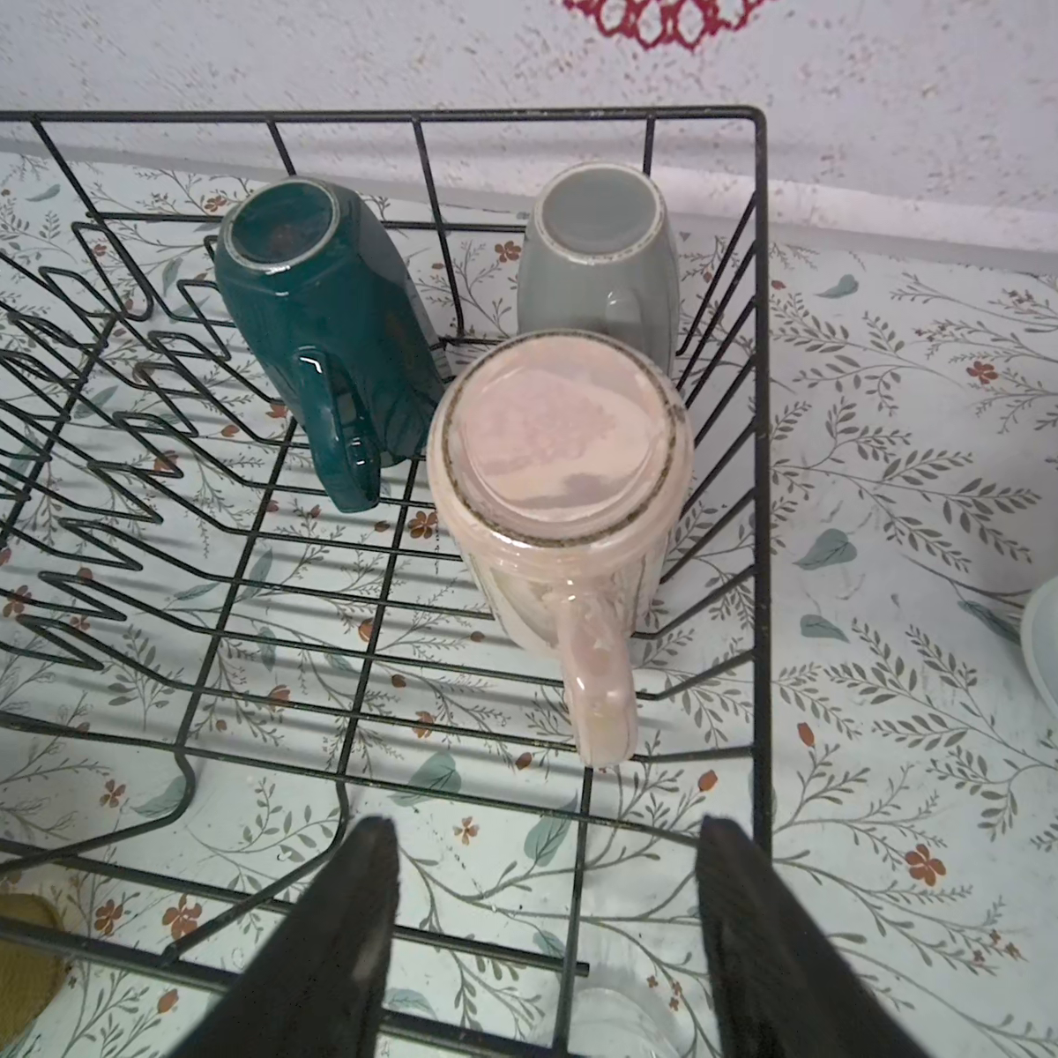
1. Which way, left or right, should the grey mug at (599, 249) be dragged across the image to reach the dark teal mug at (322, 310)?
left
2. In the photo, is the dark teal mug at (322, 310) right or left of the tall pink mug at (561, 458)?
left
3. Vertical direction only, in the image: which way is the tall pink mug at (561, 458) from the grey mug at (599, 249), up or down?
down
4. Estimate the width of the dark teal mug at (322, 310): is it above 20 centimetres? True or false?
false
